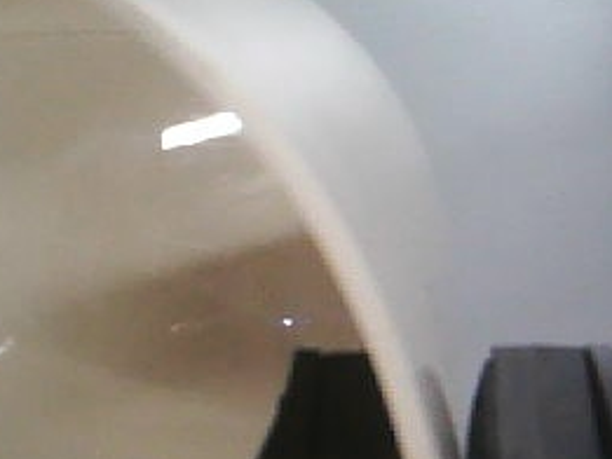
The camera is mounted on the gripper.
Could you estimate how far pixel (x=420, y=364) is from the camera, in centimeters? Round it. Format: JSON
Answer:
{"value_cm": 9}
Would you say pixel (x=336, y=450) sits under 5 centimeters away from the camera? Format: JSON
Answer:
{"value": false}
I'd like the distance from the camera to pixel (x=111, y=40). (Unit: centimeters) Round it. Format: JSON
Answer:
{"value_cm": 17}
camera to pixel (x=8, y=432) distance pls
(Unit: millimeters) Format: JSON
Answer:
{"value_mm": 190}
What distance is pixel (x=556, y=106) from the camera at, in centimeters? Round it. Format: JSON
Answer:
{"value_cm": 132}
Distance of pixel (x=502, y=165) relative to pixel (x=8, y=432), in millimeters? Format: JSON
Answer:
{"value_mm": 1133}
